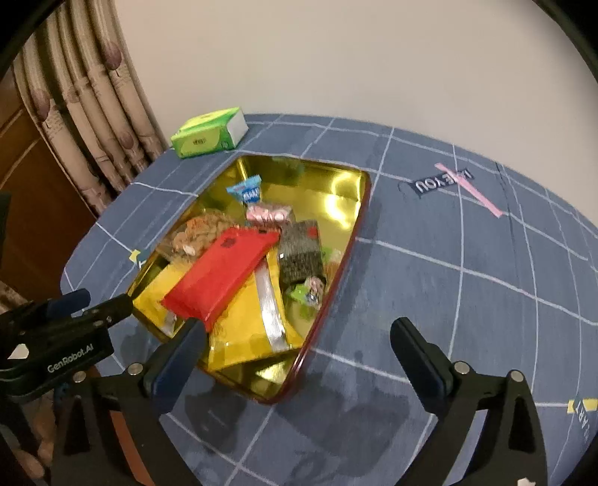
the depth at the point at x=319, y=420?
14.4 cm

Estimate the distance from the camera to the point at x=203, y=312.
15.1 cm

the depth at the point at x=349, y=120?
40.8 cm

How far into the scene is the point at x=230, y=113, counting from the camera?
36.8 cm

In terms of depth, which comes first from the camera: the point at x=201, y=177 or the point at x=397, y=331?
the point at x=397, y=331

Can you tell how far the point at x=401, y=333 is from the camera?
9.1 cm

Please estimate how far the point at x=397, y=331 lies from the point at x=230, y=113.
44.5 cm

